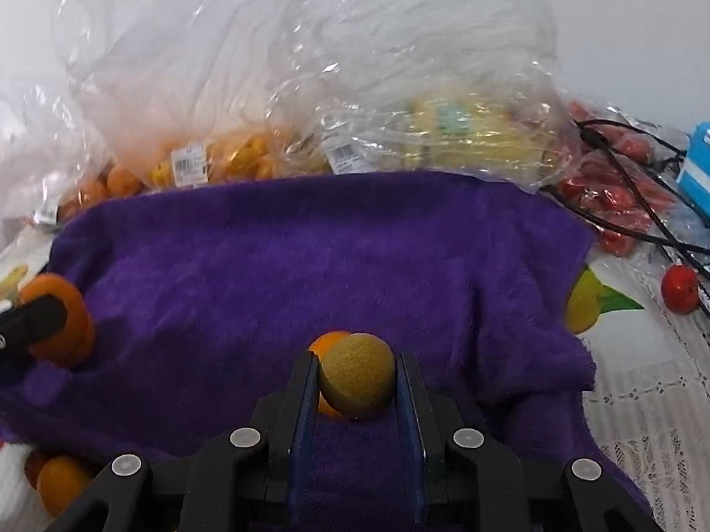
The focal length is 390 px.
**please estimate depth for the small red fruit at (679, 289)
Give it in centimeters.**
16 centimeters

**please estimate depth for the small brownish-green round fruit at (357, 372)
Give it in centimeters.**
11 centimeters

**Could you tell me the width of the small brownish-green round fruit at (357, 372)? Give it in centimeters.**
2 centimeters

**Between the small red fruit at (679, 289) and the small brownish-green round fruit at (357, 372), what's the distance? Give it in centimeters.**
19 centimeters

